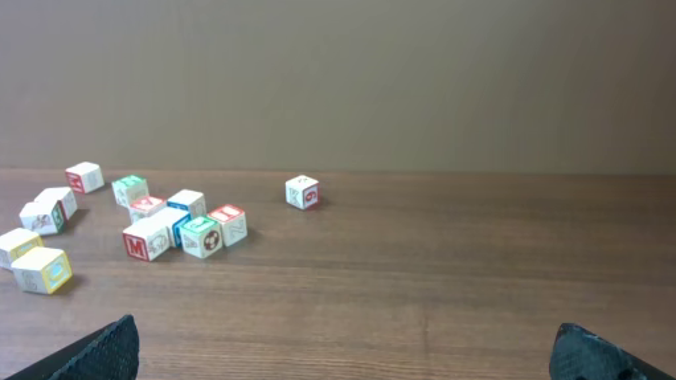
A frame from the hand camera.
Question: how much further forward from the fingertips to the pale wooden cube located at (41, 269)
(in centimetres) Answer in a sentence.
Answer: Depth-wise, along the approach, the pale wooden cube located at (41, 269) lies in front of the fingers by 23.6 centimetres.

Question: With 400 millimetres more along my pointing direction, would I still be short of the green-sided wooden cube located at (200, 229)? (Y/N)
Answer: N

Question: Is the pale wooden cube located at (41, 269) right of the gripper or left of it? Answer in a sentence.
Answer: To center on the pale wooden cube located at (41, 269), the arm must translate left.

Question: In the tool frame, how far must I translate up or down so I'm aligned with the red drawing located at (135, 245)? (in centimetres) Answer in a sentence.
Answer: The up/down offset of the red drawing located at (135, 245) from the tool axis, in the tool frame, is 16.0 centimetres down.

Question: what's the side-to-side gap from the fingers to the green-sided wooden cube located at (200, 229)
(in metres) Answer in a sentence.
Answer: Lining my fingers up with the green-sided wooden cube located at (200, 229) takes a sideways move of 0.147 metres to the left.

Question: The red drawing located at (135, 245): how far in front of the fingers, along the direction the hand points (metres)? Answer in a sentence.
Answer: The along-axis distance from the fingertips to the red drawing located at (135, 245) works out to 0.291 metres.

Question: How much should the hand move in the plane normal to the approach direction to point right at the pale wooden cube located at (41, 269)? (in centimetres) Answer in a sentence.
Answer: To center the pale wooden cube located at (41, 269) on the tool axis, the gripper moves 26.9 centimetres to the left and 15.0 centimetres down.

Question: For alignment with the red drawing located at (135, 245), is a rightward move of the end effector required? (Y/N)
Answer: N

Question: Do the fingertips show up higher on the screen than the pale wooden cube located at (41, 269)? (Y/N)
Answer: N.

